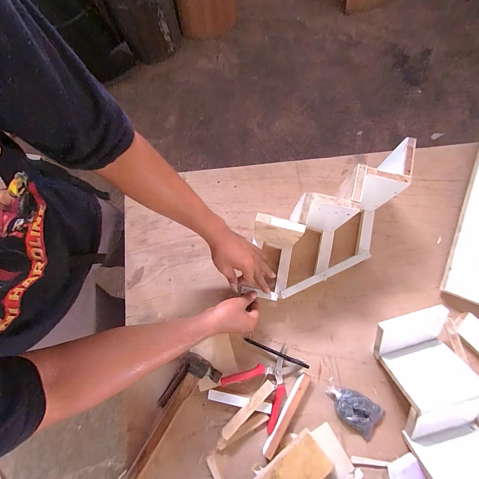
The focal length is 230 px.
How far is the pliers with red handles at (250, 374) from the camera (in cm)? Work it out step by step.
Endpoints: (285, 345), (268, 435)
Physical size: about 20.6 cm
Size in pixels = sqrt((285 - 268)^2 + (435 - 345)^2) = 92 px
Distance = focal length * physical size / size in pixels = 230 * 20.6 / 92 = 51.5 cm
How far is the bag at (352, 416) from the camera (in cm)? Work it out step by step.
Endpoints: (327, 388), (377, 426)
Physical size: about 13.8 cm
Size in pixels = sqrt((377 - 327)^2 + (426 - 388)^2) = 63 px
Distance = focal length * physical size / size in pixels = 230 * 13.8 / 63 = 50.4 cm
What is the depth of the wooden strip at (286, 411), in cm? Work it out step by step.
Endpoints: (306, 373), (265, 458)
Physical size: about 20.8 cm
Size in pixels = sqrt((306 - 265)^2 + (458 - 373)^2) = 94 px
Distance = focal length * physical size / size in pixels = 230 * 20.8 / 94 = 50.9 cm
